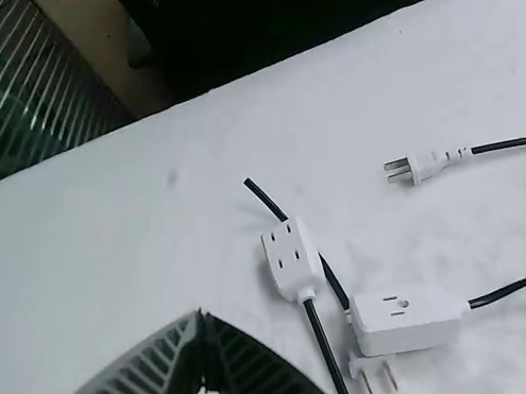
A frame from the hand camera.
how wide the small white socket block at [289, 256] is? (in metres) 0.031
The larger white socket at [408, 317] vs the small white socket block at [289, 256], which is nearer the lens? larger white socket
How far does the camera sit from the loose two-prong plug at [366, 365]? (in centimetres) 25.2
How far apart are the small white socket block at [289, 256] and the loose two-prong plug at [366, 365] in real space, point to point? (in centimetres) 7.9
